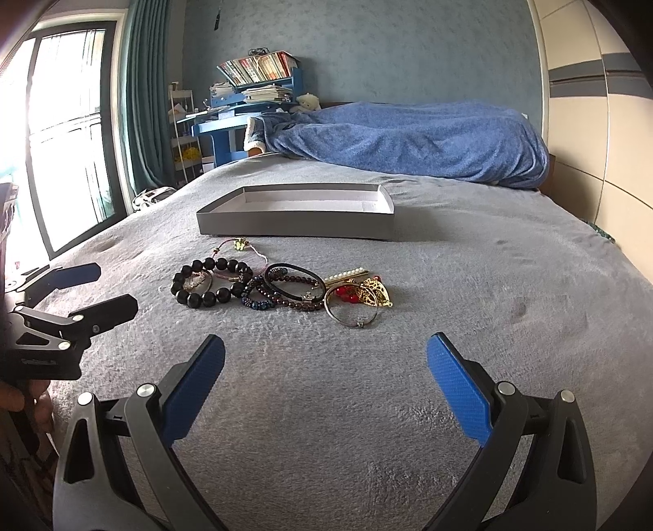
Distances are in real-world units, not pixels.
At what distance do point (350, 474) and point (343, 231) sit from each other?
28.0 centimetres

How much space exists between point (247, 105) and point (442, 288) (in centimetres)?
154.6

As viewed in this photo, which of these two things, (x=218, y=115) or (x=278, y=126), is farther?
(x=218, y=115)

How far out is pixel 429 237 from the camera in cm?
33.9

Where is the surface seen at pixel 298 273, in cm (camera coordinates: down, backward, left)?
(0.6, -26.2, 2.6)

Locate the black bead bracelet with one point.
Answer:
[208,281]

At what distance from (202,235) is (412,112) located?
45.11 inches

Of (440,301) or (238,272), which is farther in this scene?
(238,272)

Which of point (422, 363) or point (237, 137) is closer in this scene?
point (422, 363)

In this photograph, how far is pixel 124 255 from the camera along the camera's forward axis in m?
0.319

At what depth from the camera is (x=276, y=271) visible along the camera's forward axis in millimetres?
244

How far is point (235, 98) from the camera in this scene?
152.9 centimetres

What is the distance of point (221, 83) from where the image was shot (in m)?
1.490

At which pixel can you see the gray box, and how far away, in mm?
(297, 215), 323 mm

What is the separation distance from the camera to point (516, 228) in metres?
0.387

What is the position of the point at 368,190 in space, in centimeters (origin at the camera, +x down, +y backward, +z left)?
(-15.4, -47.5, -8.9)

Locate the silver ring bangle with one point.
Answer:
(352, 316)

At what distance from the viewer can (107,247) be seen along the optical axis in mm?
341

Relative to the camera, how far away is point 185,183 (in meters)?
1.948

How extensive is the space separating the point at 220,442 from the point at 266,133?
1.196 meters
